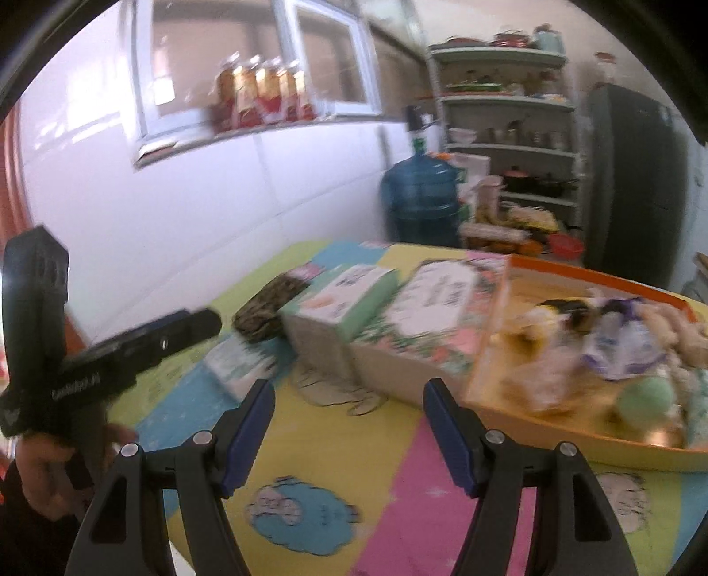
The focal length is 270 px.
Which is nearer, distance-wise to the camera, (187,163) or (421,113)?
(187,163)

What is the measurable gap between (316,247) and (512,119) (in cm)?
199.5

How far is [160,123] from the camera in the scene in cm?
32.3

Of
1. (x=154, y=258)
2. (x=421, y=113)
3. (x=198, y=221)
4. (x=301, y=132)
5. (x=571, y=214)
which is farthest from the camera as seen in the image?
(x=571, y=214)

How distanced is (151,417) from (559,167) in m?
2.416

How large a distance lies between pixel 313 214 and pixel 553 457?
66.5cm

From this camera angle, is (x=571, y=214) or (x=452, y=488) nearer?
(x=452, y=488)

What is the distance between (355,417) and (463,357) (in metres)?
0.094

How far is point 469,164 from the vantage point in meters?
1.056

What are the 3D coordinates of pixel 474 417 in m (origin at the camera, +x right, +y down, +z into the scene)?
(0.044, 0.038, 0.084)

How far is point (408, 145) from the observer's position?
1094 mm

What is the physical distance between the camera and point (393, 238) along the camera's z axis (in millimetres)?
1053

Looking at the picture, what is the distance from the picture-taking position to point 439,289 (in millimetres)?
210

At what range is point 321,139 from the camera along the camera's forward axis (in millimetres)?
612

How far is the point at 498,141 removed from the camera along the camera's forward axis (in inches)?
55.42

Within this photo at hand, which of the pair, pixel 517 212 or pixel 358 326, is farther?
pixel 517 212

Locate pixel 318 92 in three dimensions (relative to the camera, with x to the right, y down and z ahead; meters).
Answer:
(-0.087, -0.595, 0.568)

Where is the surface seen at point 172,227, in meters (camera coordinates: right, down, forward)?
(-0.284, -0.132, 0.353)

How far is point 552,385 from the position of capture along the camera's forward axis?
0.139 m

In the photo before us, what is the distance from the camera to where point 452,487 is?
0.134 metres

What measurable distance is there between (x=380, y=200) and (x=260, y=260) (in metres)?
0.571

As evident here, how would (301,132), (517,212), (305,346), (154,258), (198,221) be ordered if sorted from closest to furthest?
(305,346) < (154,258) < (198,221) < (301,132) < (517,212)
